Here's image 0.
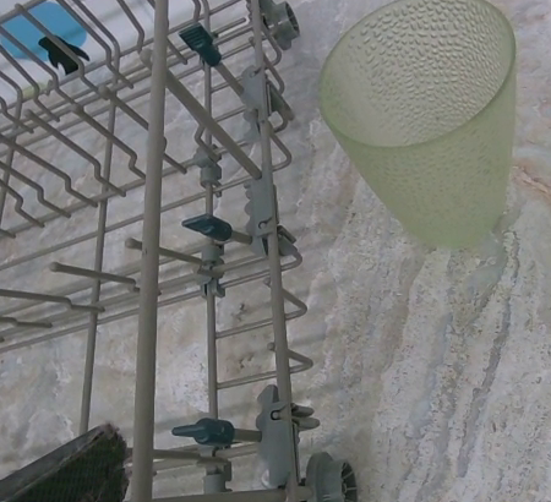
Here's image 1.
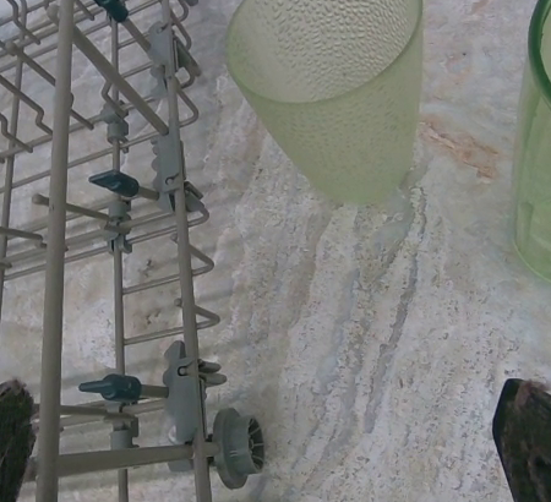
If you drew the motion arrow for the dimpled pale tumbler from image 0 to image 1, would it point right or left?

left

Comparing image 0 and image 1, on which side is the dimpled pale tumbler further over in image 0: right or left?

right

